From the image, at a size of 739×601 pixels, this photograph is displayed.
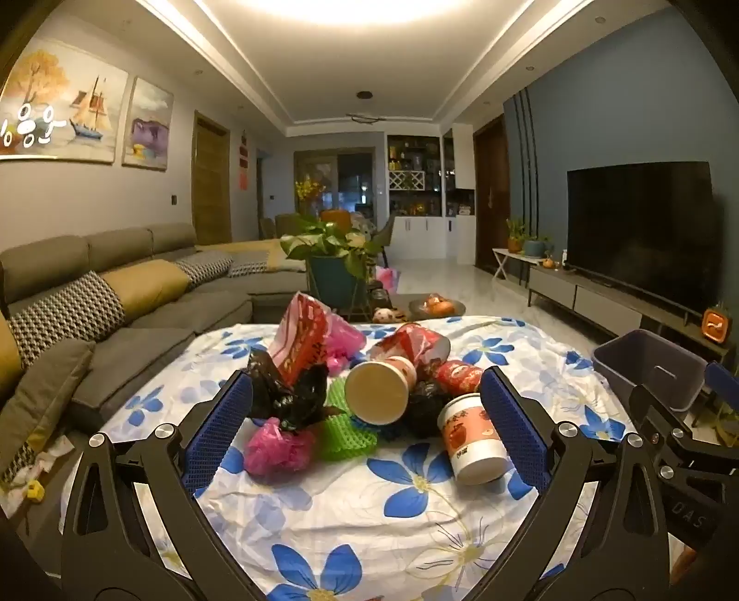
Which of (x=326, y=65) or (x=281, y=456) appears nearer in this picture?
(x=281, y=456)

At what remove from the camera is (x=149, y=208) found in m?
1.739

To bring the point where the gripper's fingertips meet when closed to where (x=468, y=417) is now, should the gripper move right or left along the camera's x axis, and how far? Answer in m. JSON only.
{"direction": "right", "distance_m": 0.102}

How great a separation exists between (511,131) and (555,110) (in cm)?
97.1

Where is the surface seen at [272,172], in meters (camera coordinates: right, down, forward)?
(-1.805, -2.335, 4.774)

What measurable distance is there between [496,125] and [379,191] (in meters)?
2.427

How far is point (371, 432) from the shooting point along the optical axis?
28.8cm

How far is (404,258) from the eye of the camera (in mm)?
5063

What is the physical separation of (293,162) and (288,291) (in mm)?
4029

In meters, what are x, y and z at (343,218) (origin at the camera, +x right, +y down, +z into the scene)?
(-0.282, -0.914, 3.282)

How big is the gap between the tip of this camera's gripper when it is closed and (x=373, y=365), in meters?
0.165

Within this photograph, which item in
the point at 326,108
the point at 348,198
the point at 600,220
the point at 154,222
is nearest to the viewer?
the point at 600,220

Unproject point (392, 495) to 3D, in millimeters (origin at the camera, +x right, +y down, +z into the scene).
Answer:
(24, 192, 220)

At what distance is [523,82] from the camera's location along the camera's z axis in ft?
7.005

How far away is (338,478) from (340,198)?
5.205m

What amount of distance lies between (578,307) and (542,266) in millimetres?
668

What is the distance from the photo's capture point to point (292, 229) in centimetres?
299.9

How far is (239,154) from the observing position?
11.173 ft

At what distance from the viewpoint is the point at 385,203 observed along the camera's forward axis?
16.332 ft

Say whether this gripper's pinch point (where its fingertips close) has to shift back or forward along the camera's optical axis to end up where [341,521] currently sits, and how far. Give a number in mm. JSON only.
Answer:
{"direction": "forward", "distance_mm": 61}

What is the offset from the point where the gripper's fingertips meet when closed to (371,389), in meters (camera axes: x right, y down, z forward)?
(0.005, 0.067, 0.162)

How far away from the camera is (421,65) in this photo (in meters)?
2.449

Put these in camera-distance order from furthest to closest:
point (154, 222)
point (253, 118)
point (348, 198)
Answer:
point (348, 198) → point (253, 118) → point (154, 222)

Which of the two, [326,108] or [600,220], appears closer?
[600,220]

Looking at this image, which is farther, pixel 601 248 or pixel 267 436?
pixel 601 248

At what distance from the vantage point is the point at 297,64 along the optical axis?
2.330 meters

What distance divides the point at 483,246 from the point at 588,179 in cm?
270.4
